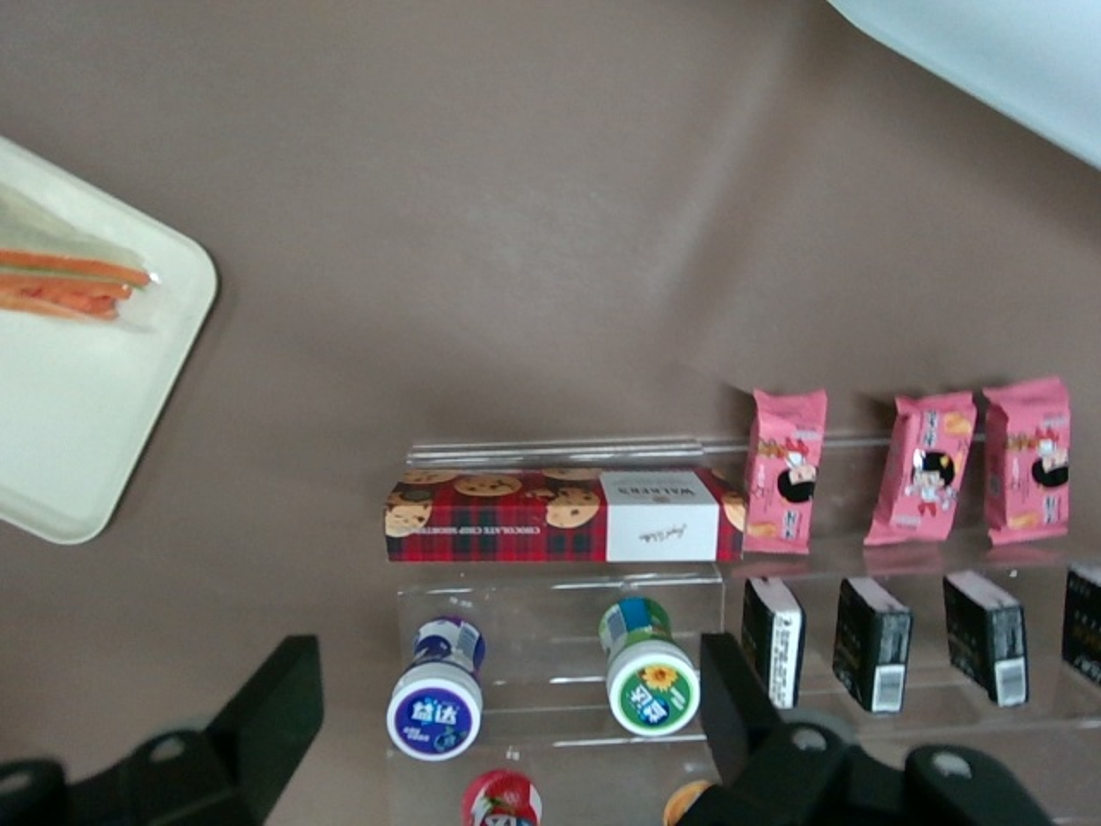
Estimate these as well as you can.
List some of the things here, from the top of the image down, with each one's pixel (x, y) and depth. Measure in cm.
- wrapped sandwich: [49, 265], 48.5 cm
- white tray: [81, 403], 51.6 cm
- pink snack packet: [1027, 424], 48.7 cm
- pink snack packet: [787, 434], 48.0 cm
- pink snack packet: [931, 439], 48.5 cm
- red plaid cookie box: [436, 515], 42.9 cm
- small black box: [984, 623], 42.7 cm
- small black box: [773, 623], 41.7 cm
- small black box: [873, 634], 42.4 cm
- green sunflower lid bottle: [652, 689], 39.1 cm

